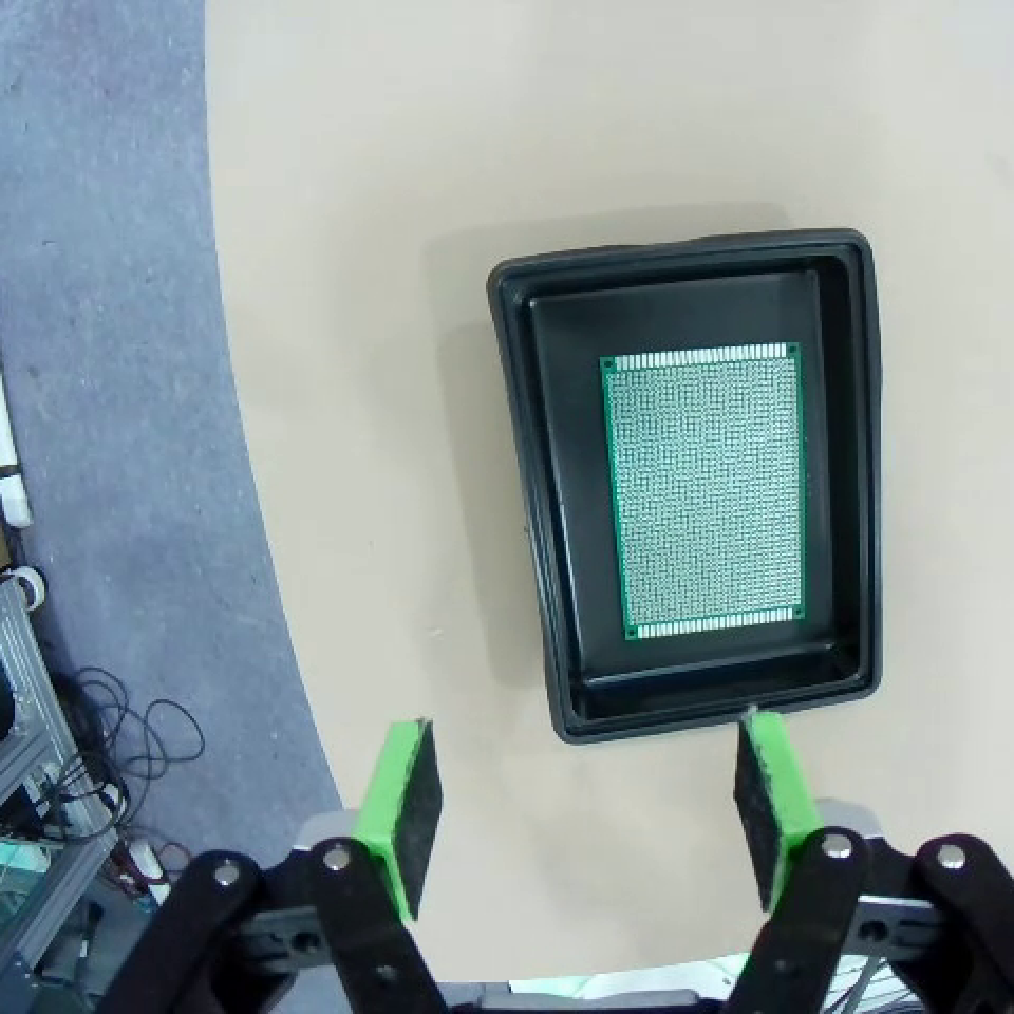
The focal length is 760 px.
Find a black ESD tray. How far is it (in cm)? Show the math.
Pixel: (575, 307)
Endpoints: (527, 503), (878, 453)
Size in the image = sqrt((878 - 527)^2 + (503 - 453)^2) = 355 px
Physical size: about 13.2 cm
Distance from the camera = focal length * physical size / size in the image = 760 * 13.2 / 355 = 28.3 cm
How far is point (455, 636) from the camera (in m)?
0.32
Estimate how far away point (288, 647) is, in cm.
124.9
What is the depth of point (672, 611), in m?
0.32
